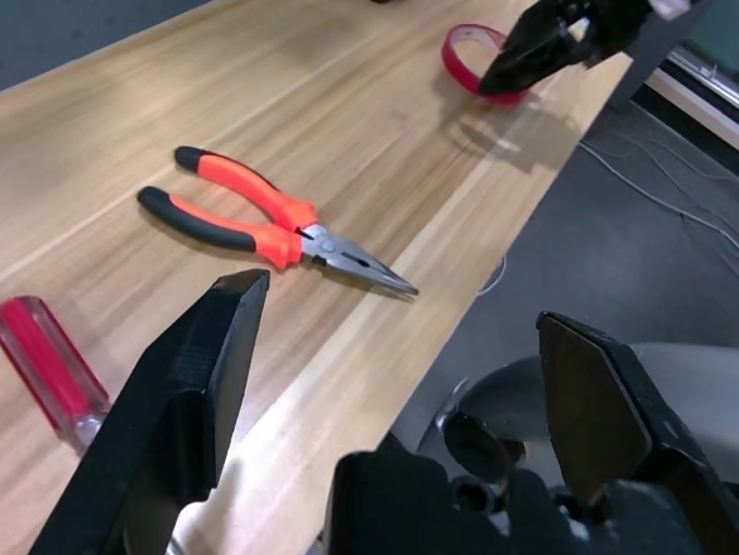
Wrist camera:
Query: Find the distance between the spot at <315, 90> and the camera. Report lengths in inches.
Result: Roughly 14.9 in
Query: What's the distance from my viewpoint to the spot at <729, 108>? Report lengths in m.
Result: Roughly 1.649 m
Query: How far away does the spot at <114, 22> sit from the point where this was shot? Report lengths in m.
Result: Roughly 0.313 m
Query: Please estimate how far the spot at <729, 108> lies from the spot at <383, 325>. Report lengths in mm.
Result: Roughly 1912 mm
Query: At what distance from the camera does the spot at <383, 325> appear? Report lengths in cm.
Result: Roughly 28.2 cm
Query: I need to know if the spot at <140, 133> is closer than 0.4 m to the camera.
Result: Yes
